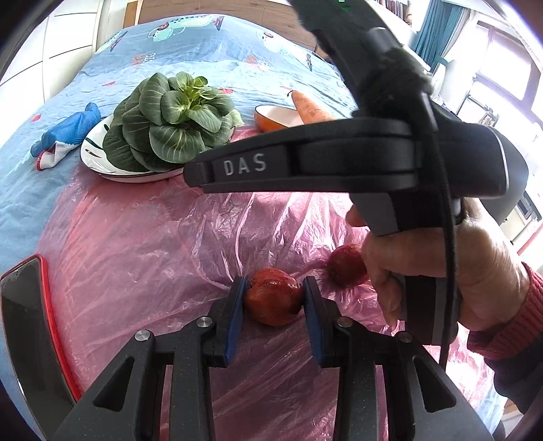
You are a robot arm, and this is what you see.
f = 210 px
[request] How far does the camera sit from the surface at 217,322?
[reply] About 7.9 cm.
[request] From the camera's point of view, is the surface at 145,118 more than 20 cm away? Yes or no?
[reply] No.
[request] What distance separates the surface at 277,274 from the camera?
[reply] About 11.1 cm.
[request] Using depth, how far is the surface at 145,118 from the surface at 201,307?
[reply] About 14.4 cm.
